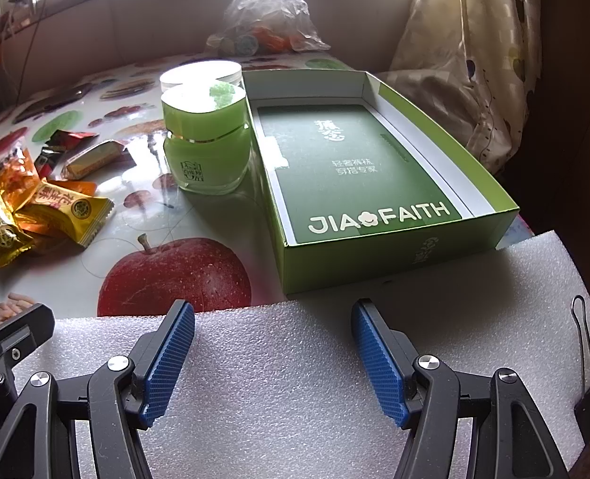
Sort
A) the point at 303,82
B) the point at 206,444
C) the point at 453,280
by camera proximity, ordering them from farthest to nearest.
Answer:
1. the point at 303,82
2. the point at 453,280
3. the point at 206,444

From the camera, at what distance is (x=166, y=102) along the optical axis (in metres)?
0.141

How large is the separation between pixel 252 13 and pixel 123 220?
464 millimetres

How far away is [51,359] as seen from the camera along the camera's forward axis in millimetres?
92

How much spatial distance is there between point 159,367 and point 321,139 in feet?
0.681

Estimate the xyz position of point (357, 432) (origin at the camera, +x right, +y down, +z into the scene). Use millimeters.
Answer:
(25, 73, 91)

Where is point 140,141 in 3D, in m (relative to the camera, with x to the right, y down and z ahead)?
(-0.141, -0.091, 0.231)

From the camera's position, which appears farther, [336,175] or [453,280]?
[336,175]

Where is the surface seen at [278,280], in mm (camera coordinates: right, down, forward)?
(-8, 20, 141)

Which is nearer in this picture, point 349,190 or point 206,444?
point 206,444

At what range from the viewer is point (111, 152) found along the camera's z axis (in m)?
0.199

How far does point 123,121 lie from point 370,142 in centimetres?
25.9

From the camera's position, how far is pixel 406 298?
13.2 centimetres

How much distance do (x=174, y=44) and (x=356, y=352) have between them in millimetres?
678

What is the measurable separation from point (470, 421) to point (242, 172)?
186 millimetres

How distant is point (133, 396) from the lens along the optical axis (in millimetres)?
62

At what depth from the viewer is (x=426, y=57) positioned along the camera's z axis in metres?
0.560

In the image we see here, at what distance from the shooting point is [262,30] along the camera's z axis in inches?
17.07

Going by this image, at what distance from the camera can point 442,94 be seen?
514 millimetres

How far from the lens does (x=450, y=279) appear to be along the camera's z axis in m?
0.139

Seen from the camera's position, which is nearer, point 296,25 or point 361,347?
point 361,347

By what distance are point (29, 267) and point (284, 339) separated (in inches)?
6.60

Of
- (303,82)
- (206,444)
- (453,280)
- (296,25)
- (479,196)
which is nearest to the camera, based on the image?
(206,444)
